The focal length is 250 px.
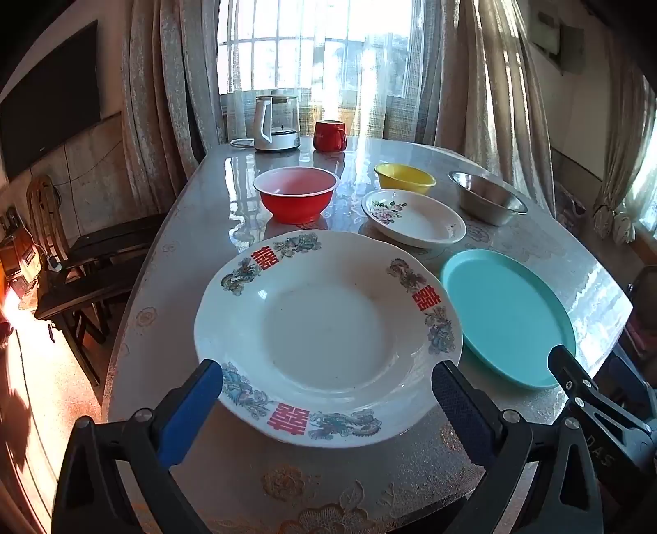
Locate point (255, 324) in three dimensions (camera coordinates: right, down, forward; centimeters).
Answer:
(-5.7, 3.0, 19.5)

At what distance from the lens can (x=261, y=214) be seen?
1.155 ft

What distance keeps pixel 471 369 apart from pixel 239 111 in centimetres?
111.3

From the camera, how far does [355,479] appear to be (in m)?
0.126

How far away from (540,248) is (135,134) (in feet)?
4.669

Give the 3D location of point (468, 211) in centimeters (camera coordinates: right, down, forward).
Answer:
(26.4, -13.9, 40.1)

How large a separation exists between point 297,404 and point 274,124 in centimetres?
70.2

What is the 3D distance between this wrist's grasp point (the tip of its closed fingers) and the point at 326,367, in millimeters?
54

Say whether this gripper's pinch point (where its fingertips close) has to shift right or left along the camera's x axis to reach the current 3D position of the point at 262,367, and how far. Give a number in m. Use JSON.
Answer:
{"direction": "left", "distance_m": 0.046}

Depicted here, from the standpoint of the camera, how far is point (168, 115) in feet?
2.297

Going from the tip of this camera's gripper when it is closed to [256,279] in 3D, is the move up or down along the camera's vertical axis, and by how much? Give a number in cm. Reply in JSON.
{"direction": "up", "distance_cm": 4.1}

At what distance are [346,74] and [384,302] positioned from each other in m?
1.154

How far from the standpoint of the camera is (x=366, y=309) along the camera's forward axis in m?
0.220

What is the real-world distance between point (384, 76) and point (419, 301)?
1.221 meters

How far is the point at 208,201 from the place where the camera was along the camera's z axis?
0.387 meters

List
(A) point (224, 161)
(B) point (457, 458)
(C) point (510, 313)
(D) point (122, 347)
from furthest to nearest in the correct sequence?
(A) point (224, 161)
(C) point (510, 313)
(D) point (122, 347)
(B) point (457, 458)

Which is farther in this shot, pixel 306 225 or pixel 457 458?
pixel 306 225

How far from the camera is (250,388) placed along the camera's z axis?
0.140 meters

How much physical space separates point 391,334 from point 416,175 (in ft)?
1.236

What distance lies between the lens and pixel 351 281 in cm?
23.8

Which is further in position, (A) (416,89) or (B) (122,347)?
(A) (416,89)

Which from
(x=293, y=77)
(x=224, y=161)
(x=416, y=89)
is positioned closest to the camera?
(x=224, y=161)

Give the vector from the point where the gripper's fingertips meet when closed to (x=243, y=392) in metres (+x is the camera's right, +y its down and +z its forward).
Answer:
(-0.049, 0.028, 0.004)

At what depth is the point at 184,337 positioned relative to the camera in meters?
0.195

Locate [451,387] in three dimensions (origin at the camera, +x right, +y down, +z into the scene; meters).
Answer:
(0.049, 0.040, 0.085)

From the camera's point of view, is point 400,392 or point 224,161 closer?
point 400,392

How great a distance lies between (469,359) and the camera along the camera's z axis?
0.194 m
